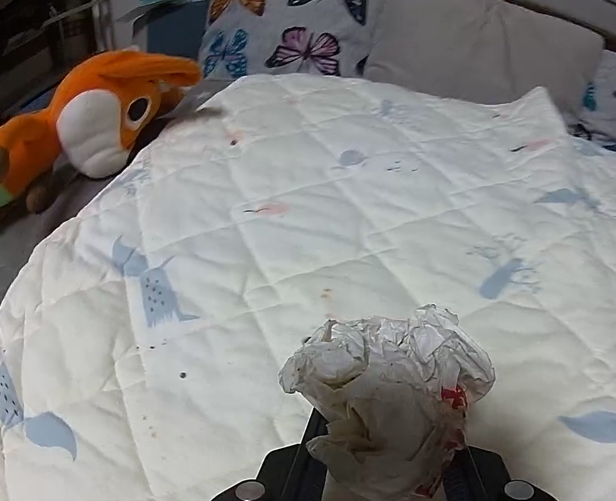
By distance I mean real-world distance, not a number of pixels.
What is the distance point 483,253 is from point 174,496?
0.21 meters

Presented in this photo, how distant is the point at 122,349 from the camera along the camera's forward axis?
18.1 cm

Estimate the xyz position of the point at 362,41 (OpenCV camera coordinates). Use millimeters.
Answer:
(119, -581, 949)

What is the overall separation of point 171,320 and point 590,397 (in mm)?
221

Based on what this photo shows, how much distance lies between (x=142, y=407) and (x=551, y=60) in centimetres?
108.5

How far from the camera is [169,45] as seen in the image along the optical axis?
3.952 feet

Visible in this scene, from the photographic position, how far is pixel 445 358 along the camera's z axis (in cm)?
9.4

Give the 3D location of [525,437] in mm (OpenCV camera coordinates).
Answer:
(95, 81, 137)

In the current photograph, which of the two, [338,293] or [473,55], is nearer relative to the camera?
[338,293]

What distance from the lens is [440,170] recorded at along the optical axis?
0.946ft

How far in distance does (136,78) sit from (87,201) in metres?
0.11

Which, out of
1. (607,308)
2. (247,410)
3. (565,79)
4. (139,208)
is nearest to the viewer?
(247,410)

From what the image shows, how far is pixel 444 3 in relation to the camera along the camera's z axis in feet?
2.73

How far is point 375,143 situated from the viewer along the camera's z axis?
31.9 centimetres

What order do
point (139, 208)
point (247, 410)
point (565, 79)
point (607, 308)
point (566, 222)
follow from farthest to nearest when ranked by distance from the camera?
1. point (565, 79)
2. point (139, 208)
3. point (566, 222)
4. point (607, 308)
5. point (247, 410)

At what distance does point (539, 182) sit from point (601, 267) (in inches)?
3.55

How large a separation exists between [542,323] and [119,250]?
261mm

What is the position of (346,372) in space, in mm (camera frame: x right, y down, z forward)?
(9, 30, 91)

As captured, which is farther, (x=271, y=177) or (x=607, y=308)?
(x=271, y=177)

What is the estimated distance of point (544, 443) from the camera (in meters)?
0.13

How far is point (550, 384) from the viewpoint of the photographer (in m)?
0.15

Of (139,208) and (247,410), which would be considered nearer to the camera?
(247,410)

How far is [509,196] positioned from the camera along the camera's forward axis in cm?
26.2
